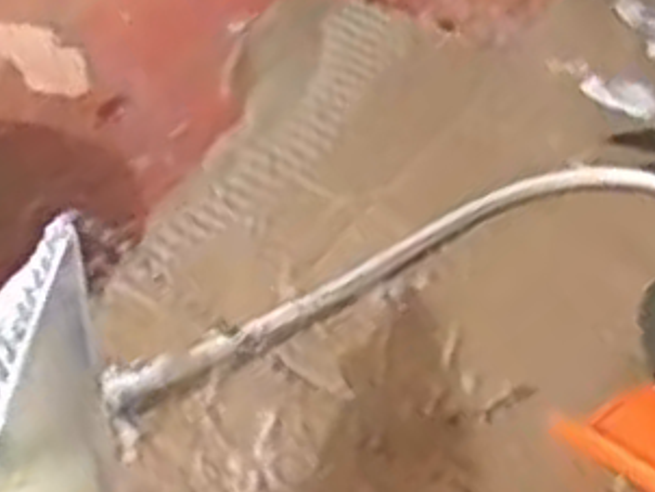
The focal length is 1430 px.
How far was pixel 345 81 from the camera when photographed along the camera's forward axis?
483 millimetres

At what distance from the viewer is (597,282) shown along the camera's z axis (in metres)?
0.422

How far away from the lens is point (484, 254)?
424mm

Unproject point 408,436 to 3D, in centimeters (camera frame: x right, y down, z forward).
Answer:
(2.1, 5.0, 38.4)

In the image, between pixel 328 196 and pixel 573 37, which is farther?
pixel 573 37

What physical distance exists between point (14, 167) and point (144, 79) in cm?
6.0

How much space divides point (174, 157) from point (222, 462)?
4.79 inches

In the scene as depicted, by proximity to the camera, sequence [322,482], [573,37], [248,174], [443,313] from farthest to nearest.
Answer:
[573,37] → [248,174] → [443,313] → [322,482]

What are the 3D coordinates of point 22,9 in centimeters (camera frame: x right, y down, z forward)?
(-10.9, -8.4, 50.4)

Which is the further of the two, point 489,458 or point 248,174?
point 248,174

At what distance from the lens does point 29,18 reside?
0.502 m

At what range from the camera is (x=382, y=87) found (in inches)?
18.96

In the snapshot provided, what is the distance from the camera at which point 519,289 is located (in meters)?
0.417

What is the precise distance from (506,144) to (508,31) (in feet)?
0.201

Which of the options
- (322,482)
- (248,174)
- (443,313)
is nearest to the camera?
(322,482)

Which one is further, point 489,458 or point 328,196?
point 328,196

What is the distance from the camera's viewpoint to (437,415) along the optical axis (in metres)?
0.389

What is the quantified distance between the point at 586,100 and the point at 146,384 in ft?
0.611

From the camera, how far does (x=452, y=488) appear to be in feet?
1.228

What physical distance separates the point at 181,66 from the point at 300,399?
0.150 meters

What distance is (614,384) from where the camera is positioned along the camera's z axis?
0.398 meters

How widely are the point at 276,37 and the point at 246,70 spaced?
0.065 ft

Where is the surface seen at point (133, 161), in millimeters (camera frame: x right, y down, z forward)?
(-62, -27, 455)
